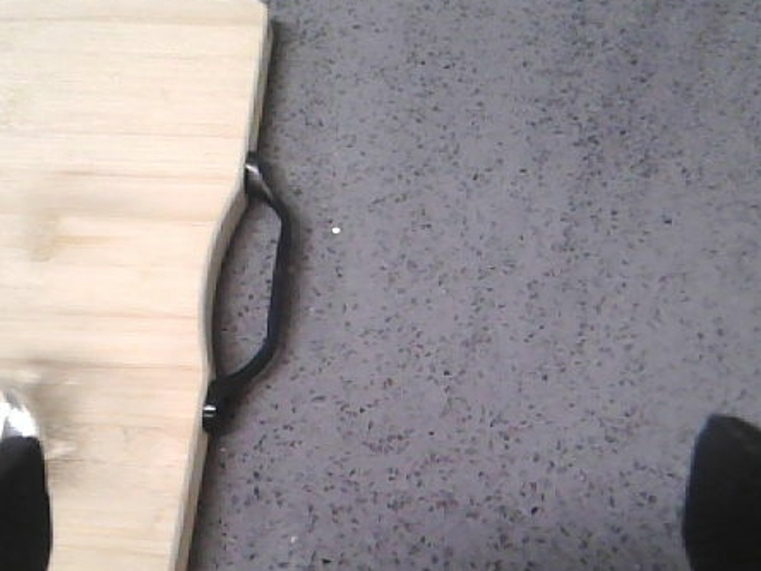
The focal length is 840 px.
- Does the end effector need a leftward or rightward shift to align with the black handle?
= left
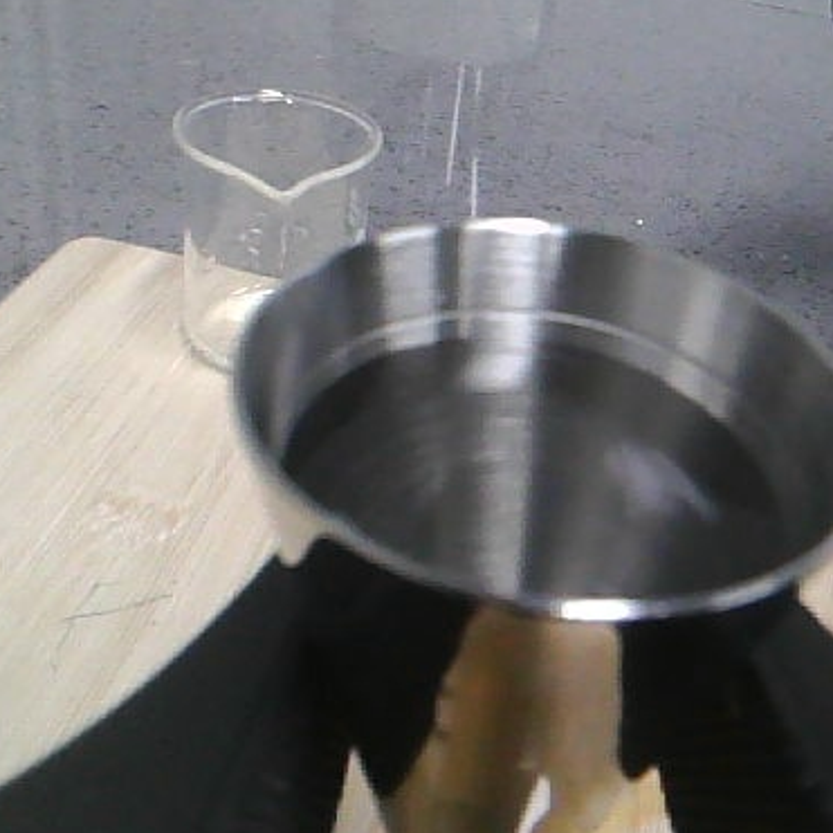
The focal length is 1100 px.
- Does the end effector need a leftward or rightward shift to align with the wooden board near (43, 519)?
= left
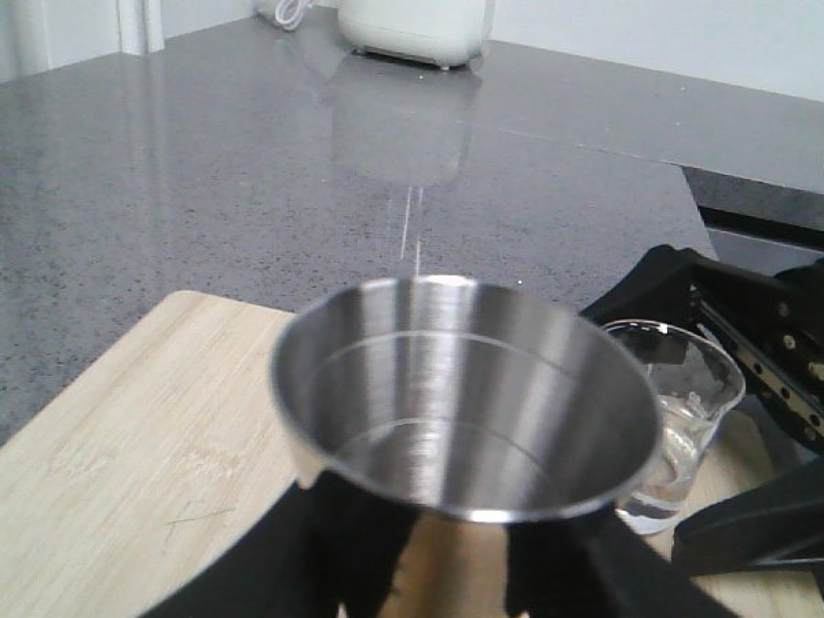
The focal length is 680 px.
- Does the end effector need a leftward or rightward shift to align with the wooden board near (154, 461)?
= left
